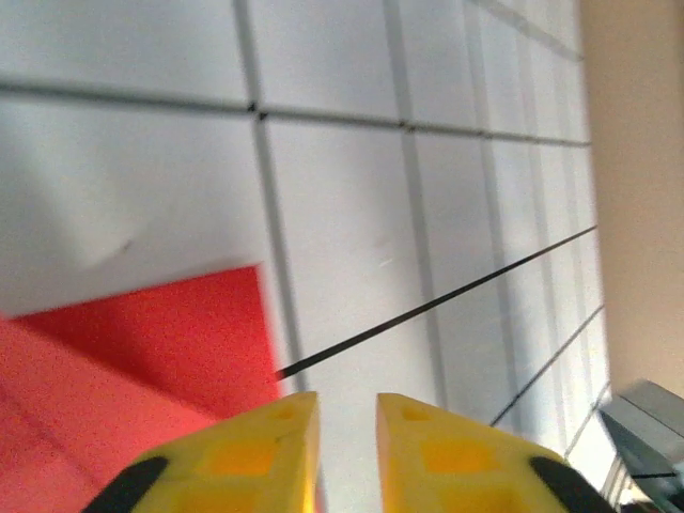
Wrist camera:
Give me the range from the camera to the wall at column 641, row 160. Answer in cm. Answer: approximately 53.0 centimeters
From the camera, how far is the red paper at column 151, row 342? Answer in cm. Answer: approximately 12.7 centimeters
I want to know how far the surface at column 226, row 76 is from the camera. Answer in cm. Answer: approximately 15.0 centimeters
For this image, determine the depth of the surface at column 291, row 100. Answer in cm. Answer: approximately 17.2 centimeters
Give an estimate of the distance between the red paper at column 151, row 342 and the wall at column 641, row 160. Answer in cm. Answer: approximately 61.4 centimeters
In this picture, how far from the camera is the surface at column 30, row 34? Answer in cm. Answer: approximately 10.8 centimeters
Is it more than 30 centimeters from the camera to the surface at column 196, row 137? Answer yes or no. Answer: no
